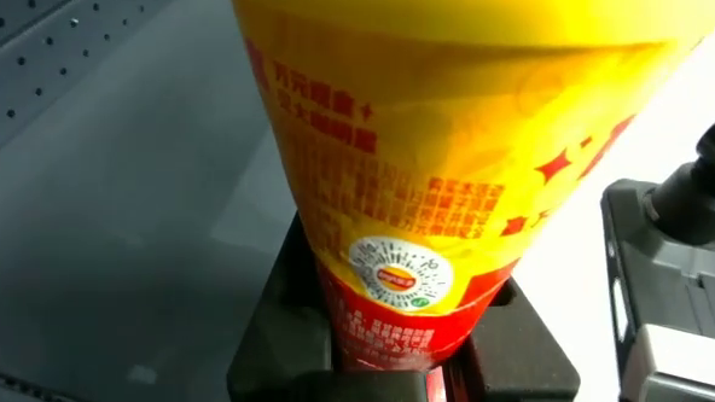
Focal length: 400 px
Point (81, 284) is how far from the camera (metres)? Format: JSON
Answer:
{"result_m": 0.211}
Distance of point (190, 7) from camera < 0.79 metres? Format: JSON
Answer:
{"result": true}
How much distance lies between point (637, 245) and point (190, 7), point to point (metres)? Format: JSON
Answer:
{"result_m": 0.561}
